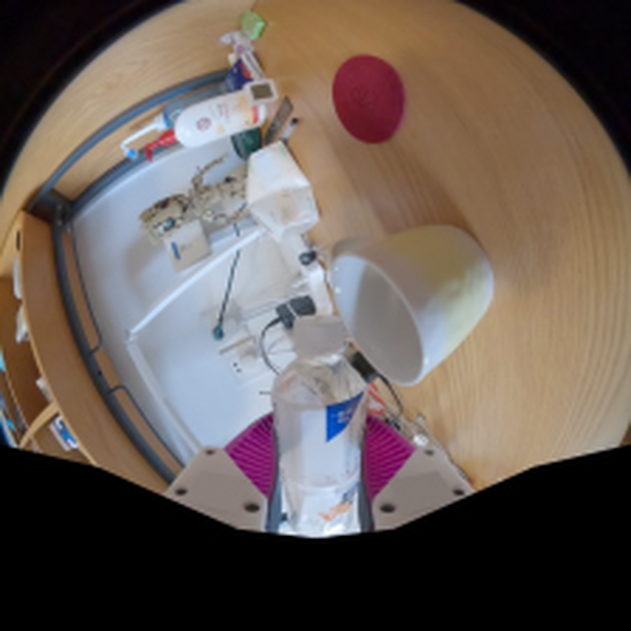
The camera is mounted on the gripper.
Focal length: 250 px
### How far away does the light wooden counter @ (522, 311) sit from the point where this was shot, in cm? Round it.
12 centimeters.

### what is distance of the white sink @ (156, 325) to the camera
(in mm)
450 millimeters.

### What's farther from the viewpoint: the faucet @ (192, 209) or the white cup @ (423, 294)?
The faucet.

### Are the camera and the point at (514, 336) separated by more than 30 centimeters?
No.

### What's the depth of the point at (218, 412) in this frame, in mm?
506 millimeters.

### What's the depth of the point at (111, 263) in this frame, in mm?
401 millimeters.

